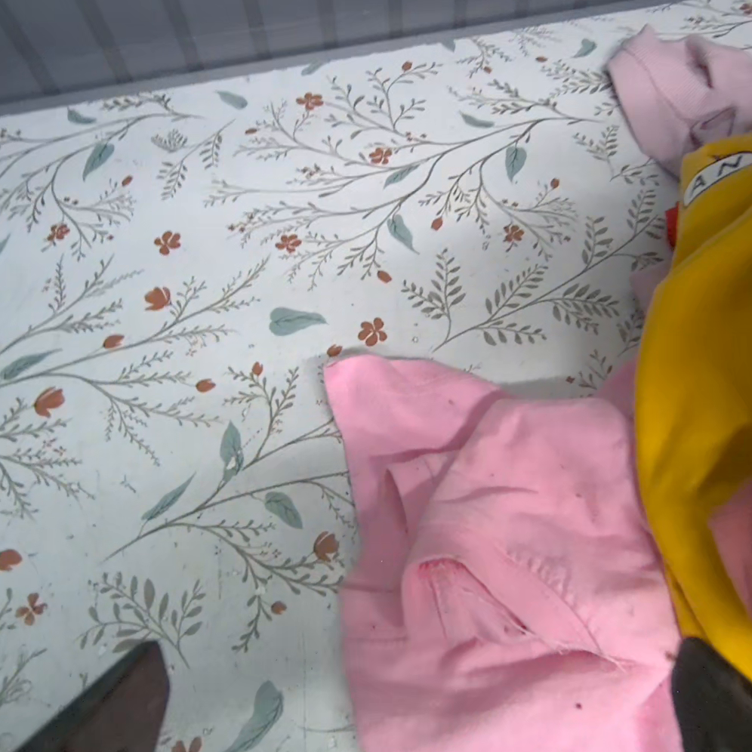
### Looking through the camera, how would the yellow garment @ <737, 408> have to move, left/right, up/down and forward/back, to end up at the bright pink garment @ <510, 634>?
7.5 centimetres left / 7.9 centimetres down / 1.5 centimetres forward

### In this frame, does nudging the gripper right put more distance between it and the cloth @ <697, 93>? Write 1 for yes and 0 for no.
0

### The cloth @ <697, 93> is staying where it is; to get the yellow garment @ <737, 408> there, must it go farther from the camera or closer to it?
Farther

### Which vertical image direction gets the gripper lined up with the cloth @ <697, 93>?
Up

